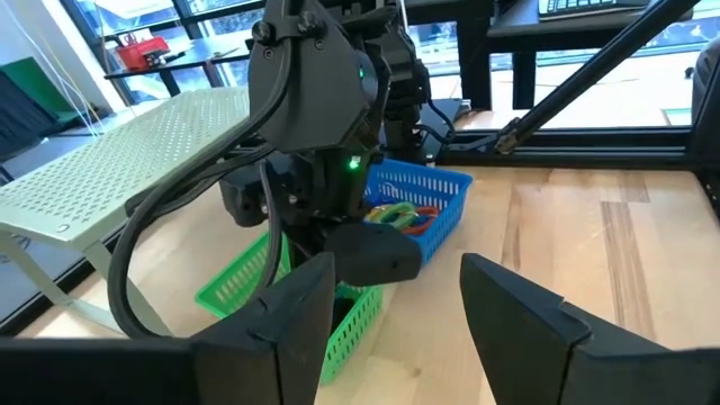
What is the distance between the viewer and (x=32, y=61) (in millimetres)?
3553

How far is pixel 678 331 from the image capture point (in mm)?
281

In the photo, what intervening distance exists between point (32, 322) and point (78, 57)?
4253 millimetres

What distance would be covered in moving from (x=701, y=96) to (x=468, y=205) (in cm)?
26.9

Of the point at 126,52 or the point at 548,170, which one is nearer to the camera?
the point at 548,170

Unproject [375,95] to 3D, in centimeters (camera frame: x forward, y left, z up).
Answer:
(19.4, -0.6, 5.9)

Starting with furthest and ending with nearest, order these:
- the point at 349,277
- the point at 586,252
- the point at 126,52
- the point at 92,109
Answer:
the point at 92,109, the point at 126,52, the point at 586,252, the point at 349,277

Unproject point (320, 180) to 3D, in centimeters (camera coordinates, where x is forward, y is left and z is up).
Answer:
(24.9, 3.0, 1.7)

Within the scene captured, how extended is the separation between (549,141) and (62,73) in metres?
4.740

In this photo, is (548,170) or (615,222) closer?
(615,222)

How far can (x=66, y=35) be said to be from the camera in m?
3.488

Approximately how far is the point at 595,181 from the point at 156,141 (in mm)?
525

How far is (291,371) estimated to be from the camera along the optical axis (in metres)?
0.066

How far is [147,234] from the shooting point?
563 millimetres

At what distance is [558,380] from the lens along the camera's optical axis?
0.061 meters

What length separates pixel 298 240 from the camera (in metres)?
0.263

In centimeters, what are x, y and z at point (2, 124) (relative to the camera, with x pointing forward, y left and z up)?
(344.6, 343.7, 77.9)

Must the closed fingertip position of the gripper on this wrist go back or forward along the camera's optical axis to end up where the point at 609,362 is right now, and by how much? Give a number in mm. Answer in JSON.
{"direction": "back", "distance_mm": 59}

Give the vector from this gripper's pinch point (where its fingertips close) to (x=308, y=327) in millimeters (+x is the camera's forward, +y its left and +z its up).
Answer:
(-34, 21, -6)

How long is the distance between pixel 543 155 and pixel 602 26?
42.7 cm

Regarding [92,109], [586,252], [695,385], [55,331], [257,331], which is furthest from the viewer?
[92,109]

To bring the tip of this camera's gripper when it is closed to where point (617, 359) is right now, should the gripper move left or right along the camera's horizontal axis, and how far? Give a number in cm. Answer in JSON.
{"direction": "right", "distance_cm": 2.4}

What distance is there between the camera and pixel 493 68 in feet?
2.942

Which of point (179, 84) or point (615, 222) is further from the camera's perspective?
point (179, 84)

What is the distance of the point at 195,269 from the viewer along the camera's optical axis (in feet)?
1.542

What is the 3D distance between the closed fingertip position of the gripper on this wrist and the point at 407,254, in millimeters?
123

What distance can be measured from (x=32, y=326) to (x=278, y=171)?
441 millimetres
